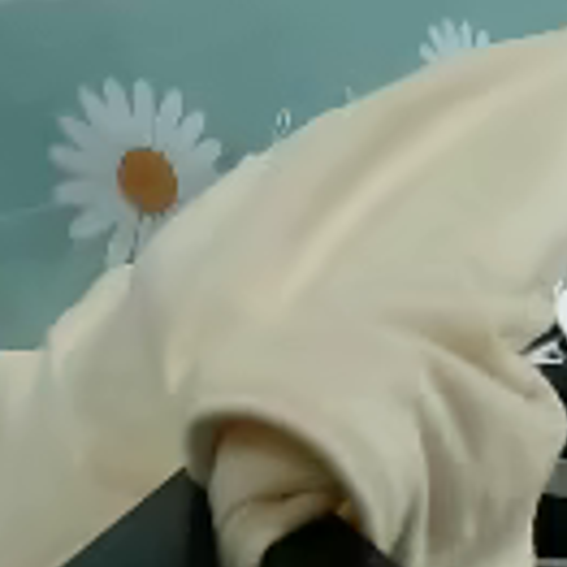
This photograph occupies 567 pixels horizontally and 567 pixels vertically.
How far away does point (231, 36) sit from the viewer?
63.1cm

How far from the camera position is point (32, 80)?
532 millimetres

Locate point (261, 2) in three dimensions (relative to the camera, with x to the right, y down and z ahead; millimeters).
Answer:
(-14, -174, 655)

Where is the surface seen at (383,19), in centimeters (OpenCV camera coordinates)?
(6.8, -18.2, 73.2)

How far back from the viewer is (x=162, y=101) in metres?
0.585

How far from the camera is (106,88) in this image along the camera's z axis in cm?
56.1

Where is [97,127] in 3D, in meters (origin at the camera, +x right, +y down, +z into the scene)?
(-0.098, -0.082, 0.552)

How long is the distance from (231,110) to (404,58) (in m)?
0.175

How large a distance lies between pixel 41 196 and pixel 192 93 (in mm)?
126

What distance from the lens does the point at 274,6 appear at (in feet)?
2.172

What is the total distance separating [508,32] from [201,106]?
32.6 cm

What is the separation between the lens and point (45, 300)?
50.7 centimetres

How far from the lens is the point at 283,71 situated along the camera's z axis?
655 millimetres

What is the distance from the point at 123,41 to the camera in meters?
0.576

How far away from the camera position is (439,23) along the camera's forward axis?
2.528ft
